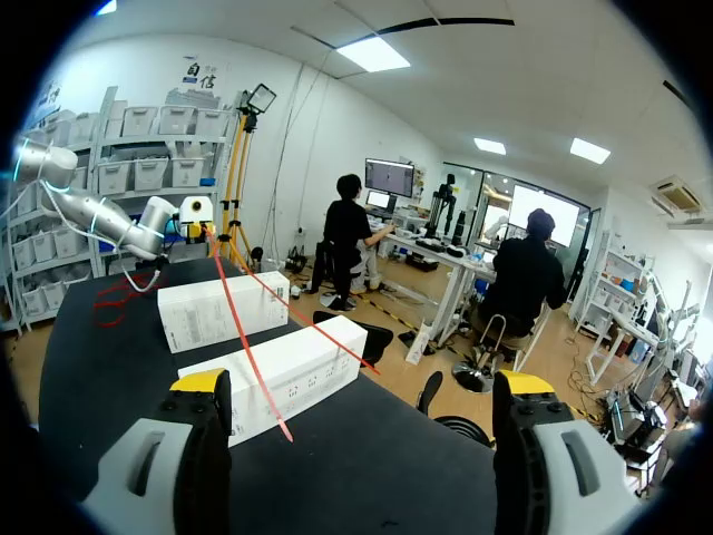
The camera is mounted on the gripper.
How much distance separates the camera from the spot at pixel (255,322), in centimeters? Looks like 44.9 cm.
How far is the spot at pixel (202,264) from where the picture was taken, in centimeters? It's about 69.7 cm away.
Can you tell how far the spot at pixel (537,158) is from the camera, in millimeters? I'd say 3084 mm.
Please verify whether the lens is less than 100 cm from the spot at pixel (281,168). no
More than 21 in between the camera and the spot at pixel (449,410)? yes
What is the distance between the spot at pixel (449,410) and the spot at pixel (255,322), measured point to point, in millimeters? About 1327 mm, straight-line.
